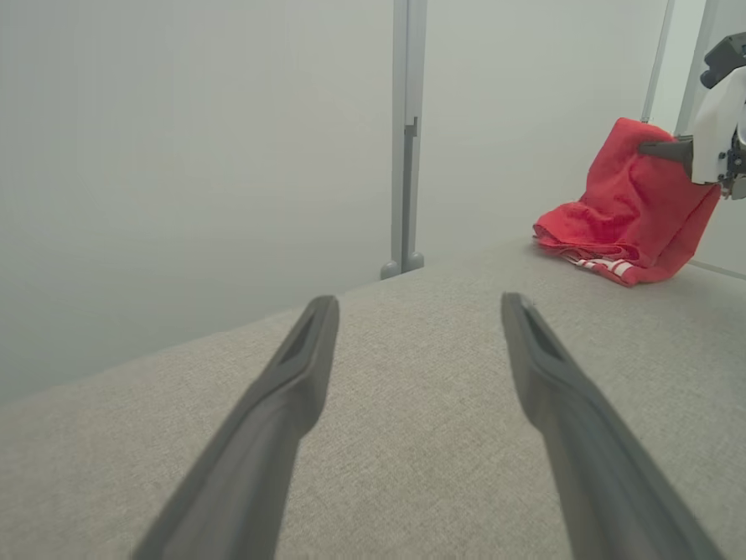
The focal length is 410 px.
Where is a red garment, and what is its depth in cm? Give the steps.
Location: (627, 216)
Edge pixels: (586, 176), (690, 259)
Size in pixels = √((690 - 586)² + (259 - 176)²) = 133 px
True size ≈ 14.9 cm
Depth = focal length · true size / size in pixels = 410 · 14.9 / 133 = 45.9 cm
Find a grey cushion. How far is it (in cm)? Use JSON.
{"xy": [727, 392], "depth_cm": 26.8}
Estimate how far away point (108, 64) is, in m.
0.423
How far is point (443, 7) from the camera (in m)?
0.680
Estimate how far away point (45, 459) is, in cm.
19.3
